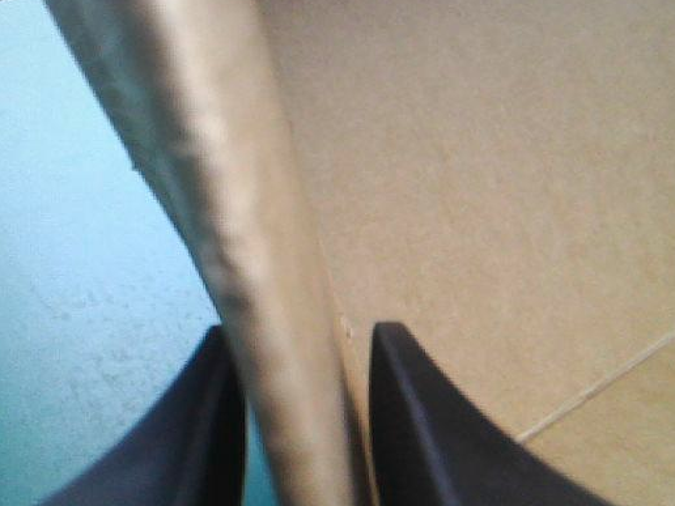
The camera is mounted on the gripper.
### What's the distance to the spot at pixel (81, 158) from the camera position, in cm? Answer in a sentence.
The depth of the spot at pixel (81, 158) is 47.1 centimeters.

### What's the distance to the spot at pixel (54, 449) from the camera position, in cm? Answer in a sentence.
The depth of the spot at pixel (54, 449) is 38.8 centimeters.

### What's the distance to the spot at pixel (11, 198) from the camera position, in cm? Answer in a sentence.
The depth of the spot at pixel (11, 198) is 44.8 centimeters.

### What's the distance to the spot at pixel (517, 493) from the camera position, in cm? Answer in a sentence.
The depth of the spot at pixel (517, 493) is 7.0 centimeters.

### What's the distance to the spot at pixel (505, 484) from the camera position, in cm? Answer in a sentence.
The depth of the spot at pixel (505, 484) is 7.1 centimeters.

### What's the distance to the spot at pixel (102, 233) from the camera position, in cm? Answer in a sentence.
The depth of the spot at pixel (102, 233) is 45.0 centimeters.

